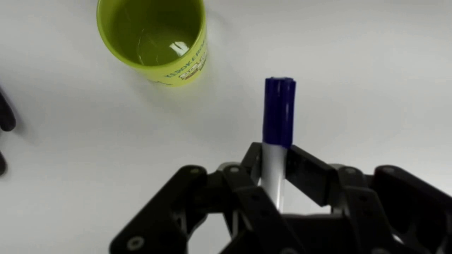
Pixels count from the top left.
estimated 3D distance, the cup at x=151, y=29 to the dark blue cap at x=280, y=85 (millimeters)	200
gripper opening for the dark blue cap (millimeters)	17
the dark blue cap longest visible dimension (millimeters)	39
